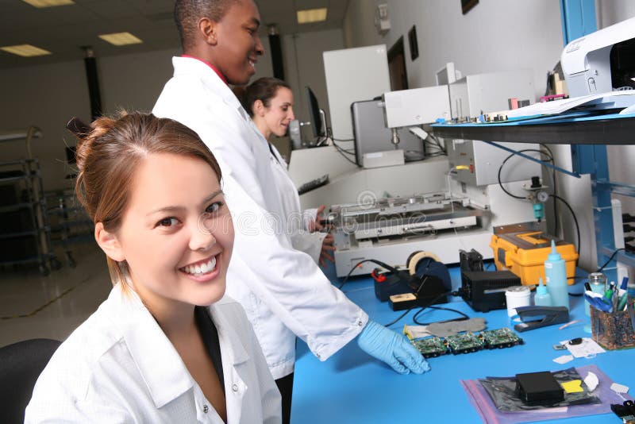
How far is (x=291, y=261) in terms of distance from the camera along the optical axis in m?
1.17

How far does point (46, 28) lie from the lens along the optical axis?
7.15m

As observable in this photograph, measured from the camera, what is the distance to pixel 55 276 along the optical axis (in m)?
5.99

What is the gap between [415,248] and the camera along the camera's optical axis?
1.85 metres

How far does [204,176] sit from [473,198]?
1.41 m

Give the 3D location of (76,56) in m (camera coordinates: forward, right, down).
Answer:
(9.09, -4.15, -2.68)

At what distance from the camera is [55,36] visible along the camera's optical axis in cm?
764

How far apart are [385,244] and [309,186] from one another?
3.01 ft

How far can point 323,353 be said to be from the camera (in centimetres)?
118

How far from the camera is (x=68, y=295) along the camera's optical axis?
16.3ft

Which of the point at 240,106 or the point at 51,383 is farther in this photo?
the point at 240,106

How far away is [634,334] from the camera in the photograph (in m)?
1.10

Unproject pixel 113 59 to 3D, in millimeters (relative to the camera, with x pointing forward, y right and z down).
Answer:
(9352, -3610, -2695)

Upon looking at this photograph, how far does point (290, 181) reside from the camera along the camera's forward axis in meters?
1.99

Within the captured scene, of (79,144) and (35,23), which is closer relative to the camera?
(79,144)

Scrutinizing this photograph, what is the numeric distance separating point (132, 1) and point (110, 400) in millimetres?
6613

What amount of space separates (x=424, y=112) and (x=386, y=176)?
1.89ft

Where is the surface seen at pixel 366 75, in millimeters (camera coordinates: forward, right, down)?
(3486, 323, -905)

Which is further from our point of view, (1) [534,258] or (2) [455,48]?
(2) [455,48]

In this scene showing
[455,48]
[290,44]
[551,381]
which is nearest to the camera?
[551,381]

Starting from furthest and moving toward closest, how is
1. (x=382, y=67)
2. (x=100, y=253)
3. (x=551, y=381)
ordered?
(x=100, y=253)
(x=382, y=67)
(x=551, y=381)

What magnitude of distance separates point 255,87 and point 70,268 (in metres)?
4.86

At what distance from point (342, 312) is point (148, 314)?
0.51m
